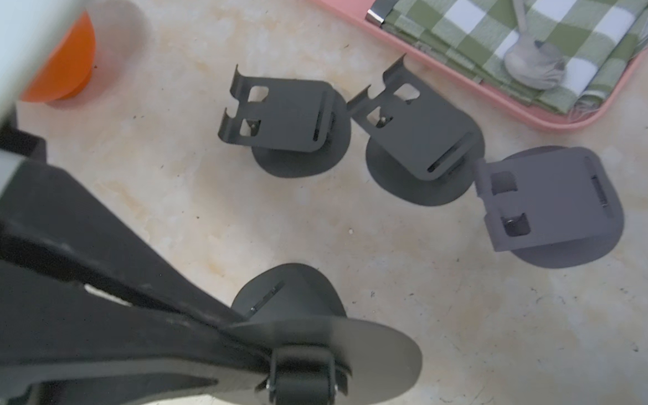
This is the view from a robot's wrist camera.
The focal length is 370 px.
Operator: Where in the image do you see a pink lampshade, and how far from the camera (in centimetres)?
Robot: pink lampshade not found
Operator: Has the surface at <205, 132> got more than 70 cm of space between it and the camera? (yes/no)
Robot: no
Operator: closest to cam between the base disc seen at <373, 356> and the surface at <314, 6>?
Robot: the base disc seen at <373, 356>
